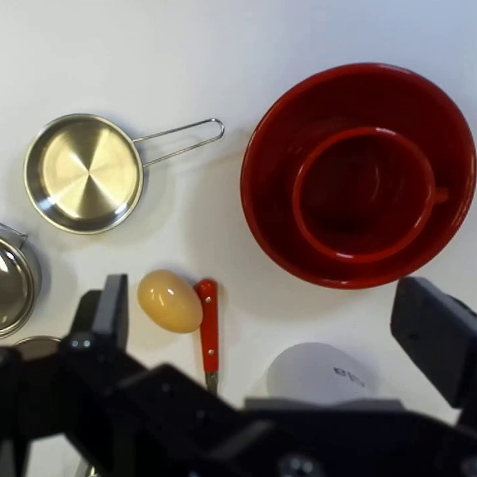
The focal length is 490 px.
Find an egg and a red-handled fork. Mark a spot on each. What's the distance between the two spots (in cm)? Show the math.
Egg: at (171, 301), depth ≈ 40.5 cm
Red-handled fork: at (209, 324), depth ≈ 43.5 cm
Offset across the image ≈ 4.2 cm
Depth offset = 43.5 − 40.5 = 3.0 cm
Total distance = √(offset across the image² + depth offset²) = √(4.2² + 3.0²) = 5.2 cm
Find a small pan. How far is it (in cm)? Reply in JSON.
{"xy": [88, 173], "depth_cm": 41.2}
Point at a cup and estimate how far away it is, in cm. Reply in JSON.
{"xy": [315, 373], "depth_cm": 39.4}
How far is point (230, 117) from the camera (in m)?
0.401
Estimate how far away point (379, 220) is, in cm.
36.9
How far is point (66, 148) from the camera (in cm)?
40.9
